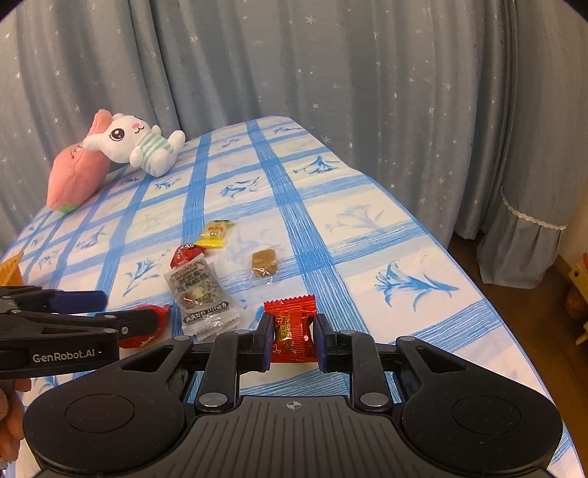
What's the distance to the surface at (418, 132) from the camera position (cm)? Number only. 86
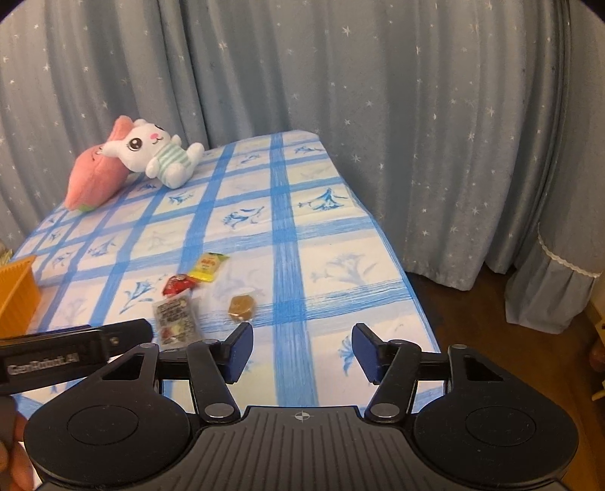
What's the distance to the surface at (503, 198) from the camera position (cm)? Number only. 81
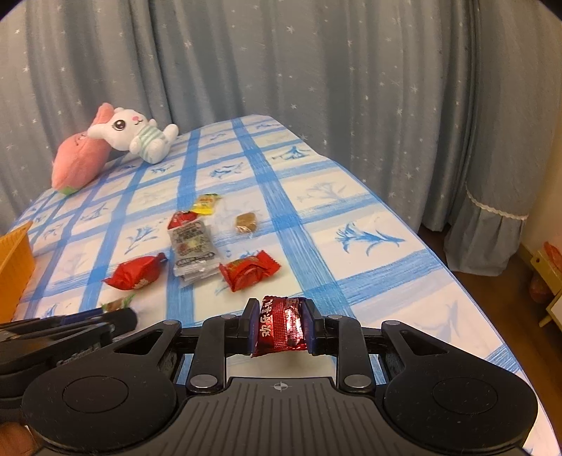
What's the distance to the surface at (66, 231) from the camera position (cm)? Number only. 35
